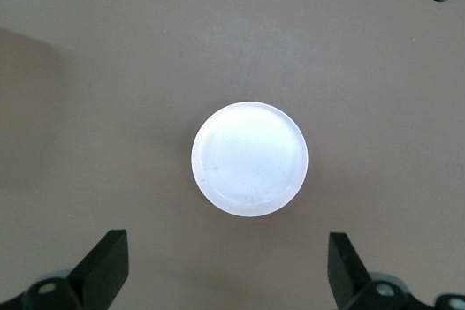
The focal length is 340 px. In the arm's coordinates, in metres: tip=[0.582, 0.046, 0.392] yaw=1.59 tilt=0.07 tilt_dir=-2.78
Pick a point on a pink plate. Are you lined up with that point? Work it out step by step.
Pink plate: pixel (249, 159)
Going straight down, the gripper lands at: (251, 141)
Gap right in the picture ≈ -0.004 m
Gap up in the picture ≈ -0.029 m
Picture right, in the arm's axes = (cos(yaw), sin(yaw)) = (cos(1.59), sin(1.59)) = (-0.019, 1.000)
Picture up, in the arm's axes = (-sin(yaw), cos(yaw)) = (-1.000, -0.019)
Move = gap right × picture right + gap up × picture up = -0.004 × (-0.019, 1.000) + (-0.029) × (-1.000, -0.019) = (0.029, -0.003) m
Goal = tip + move = (0.582, 0.046) + (0.029, -0.003) = (0.611, 0.043) m
Length of the move = √(0.029² + (-0.003)²) = 0.029 m
Lined up (within 0.02 m)? 0.029 ≥ 0.02, so no
